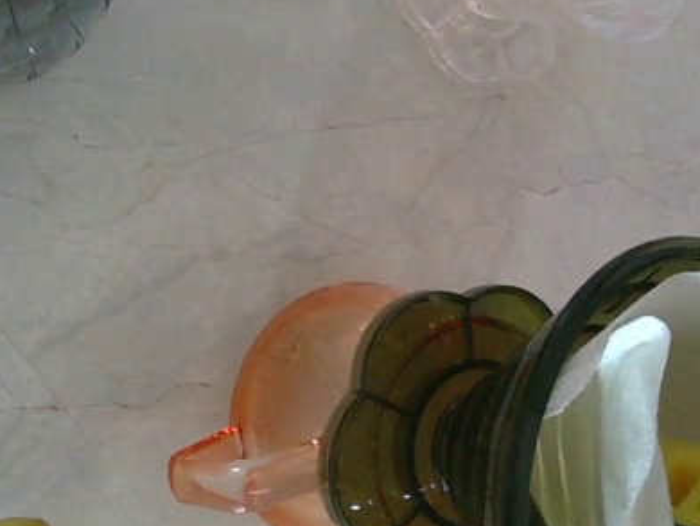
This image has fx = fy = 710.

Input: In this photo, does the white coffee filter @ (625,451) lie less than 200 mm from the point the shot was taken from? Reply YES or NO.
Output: YES
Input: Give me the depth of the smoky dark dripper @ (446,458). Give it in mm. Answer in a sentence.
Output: The range from the camera to the smoky dark dripper @ (446,458) is 184 mm.
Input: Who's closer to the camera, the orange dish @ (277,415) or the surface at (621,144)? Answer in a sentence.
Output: The nearer to the camera, of the orange dish @ (277,415) and the surface at (621,144), is the orange dish @ (277,415).
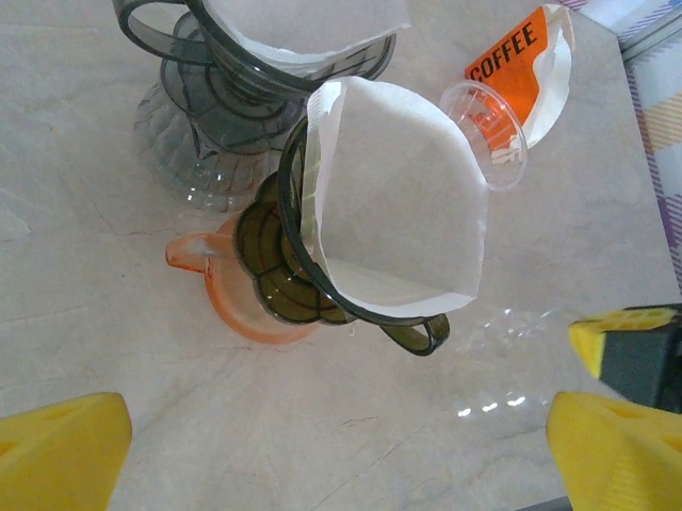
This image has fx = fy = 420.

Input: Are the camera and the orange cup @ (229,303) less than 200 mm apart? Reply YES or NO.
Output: NO
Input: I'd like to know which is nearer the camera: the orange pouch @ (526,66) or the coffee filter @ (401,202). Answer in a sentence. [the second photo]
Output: The orange pouch @ (526,66) and the coffee filter @ (401,202) differ in depth, and the closer of them is the coffee filter.
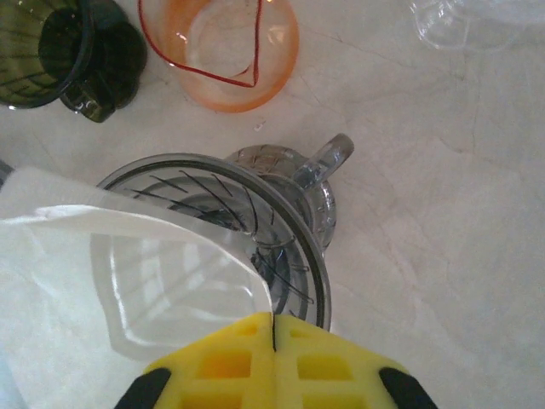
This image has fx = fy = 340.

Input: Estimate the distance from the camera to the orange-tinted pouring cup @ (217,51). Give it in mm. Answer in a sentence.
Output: Relative to the camera, the orange-tinted pouring cup @ (217,51) sits at a depth of 276 mm.
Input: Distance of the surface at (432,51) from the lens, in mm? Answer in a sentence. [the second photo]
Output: The surface at (432,51) lies at roughly 492 mm from the camera.
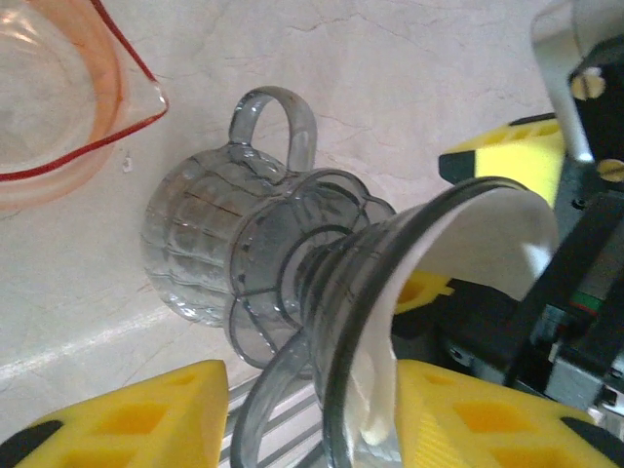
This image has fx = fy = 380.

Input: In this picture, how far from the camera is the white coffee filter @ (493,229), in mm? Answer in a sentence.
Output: Measured from the camera, the white coffee filter @ (493,229) is 124 mm away.
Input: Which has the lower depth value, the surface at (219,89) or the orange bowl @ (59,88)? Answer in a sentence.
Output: In this photo, of the surface at (219,89) and the orange bowl @ (59,88), the one closer to the camera is the orange bowl @ (59,88).
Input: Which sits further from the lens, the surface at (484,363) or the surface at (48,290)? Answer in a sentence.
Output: When the surface at (48,290) and the surface at (484,363) are compared by camera distance, the farther is the surface at (48,290).
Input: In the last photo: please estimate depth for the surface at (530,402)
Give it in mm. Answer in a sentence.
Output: Along the camera's viewing axis, the surface at (530,402) is 68 mm out.
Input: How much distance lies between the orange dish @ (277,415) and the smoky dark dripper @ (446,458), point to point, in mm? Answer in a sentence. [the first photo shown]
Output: In the real scene, the orange dish @ (277,415) and the smoky dark dripper @ (446,458) are separated by 96 mm, point to point.
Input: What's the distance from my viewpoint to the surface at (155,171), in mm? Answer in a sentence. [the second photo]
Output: The picture puts the surface at (155,171) at a depth of 293 mm.
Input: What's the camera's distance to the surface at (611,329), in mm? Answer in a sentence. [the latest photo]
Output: The surface at (611,329) sits 91 mm from the camera.
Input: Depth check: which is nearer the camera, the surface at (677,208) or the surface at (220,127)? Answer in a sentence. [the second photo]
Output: Of the two, the surface at (677,208) and the surface at (220,127), the one nearest the camera is the surface at (220,127).
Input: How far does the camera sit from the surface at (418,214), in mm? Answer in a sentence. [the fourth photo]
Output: The estimated depth of the surface at (418,214) from the camera is 92 mm.
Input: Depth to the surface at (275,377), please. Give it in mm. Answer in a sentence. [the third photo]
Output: The surface at (275,377) is at a depth of 60 mm.
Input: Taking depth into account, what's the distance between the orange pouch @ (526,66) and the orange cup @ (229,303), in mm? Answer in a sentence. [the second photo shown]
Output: Going straight from the orange pouch @ (526,66) to the orange cup @ (229,303) covers 389 mm.
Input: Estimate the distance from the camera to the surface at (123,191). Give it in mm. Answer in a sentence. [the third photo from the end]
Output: The surface at (123,191) lies at roughly 289 mm from the camera.
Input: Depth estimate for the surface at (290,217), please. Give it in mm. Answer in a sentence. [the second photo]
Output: The depth of the surface at (290,217) is 161 mm.
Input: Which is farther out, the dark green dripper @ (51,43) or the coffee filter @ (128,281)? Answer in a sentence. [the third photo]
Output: Of the two, the dark green dripper @ (51,43) and the coffee filter @ (128,281), the farther is the dark green dripper.
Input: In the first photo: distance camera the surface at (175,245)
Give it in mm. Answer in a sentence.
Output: The distance from the camera to the surface at (175,245) is 258 mm.
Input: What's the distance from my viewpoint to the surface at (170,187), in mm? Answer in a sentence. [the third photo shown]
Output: From the lens, the surface at (170,187) is about 132 mm away.
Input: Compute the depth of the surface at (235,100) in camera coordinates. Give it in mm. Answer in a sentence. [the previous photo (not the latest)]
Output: The surface at (235,100) appears at a camera distance of 279 mm.
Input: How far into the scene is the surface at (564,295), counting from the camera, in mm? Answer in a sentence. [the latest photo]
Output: The surface at (564,295) appears at a camera distance of 98 mm.
